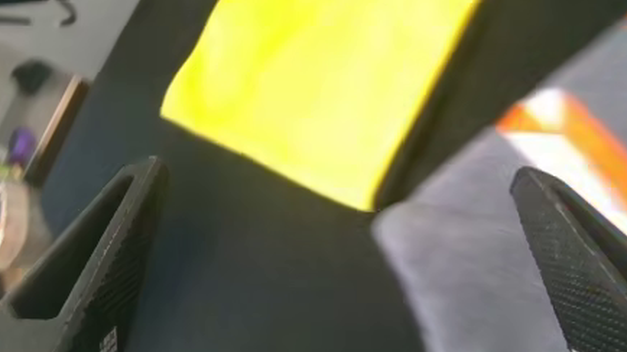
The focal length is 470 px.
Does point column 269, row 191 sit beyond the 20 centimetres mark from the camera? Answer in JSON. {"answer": true}
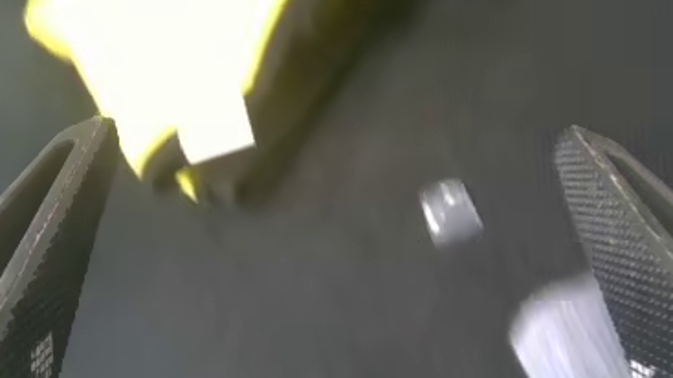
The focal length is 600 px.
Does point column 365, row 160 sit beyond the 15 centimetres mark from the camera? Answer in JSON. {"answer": true}
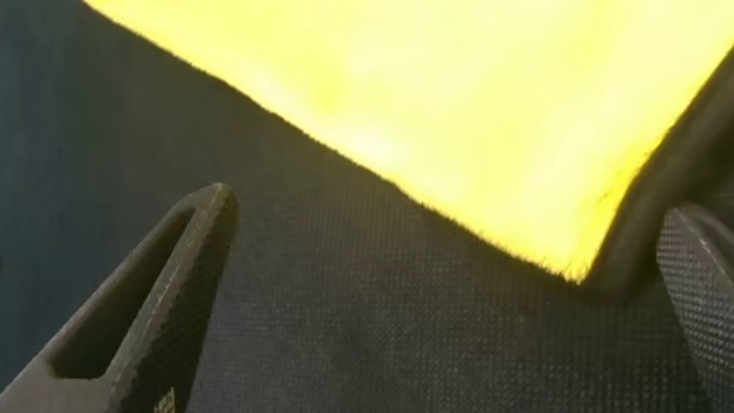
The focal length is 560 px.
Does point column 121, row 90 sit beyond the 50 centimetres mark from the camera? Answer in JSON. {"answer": false}
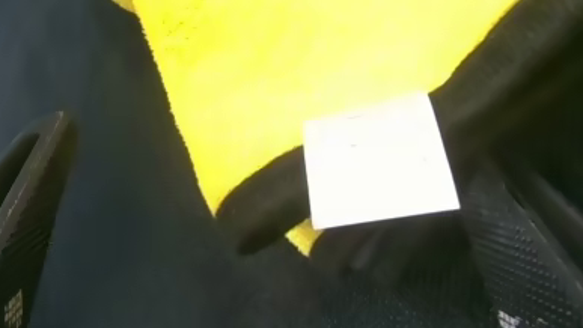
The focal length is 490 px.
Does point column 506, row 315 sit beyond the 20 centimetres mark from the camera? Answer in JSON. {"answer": false}
